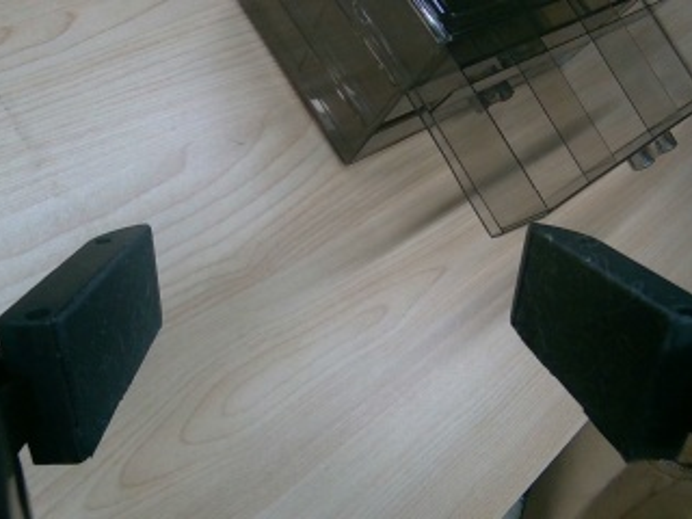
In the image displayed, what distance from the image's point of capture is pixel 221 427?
210 mm

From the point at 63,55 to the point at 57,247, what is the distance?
10.7 cm

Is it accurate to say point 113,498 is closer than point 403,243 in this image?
Yes

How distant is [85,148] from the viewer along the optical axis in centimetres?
22.4

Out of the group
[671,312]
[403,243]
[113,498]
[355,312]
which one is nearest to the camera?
[671,312]

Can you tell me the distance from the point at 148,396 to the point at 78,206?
96 millimetres

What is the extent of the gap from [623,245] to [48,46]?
0.39 meters

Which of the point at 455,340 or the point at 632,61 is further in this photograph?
the point at 632,61

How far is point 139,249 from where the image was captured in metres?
0.09

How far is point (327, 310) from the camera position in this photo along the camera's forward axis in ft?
0.82

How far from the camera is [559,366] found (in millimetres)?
96

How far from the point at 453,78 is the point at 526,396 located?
18.5cm

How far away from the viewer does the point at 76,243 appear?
20.8 cm

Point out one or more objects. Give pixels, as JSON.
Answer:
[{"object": "box", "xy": [498, 98]}]

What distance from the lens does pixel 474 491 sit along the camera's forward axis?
251 millimetres

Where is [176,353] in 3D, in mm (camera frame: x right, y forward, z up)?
(-79, 212, -44)

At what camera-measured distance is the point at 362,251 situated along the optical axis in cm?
26.8

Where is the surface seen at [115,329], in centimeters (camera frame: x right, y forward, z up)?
(-4.2, 8.2, -1.3)
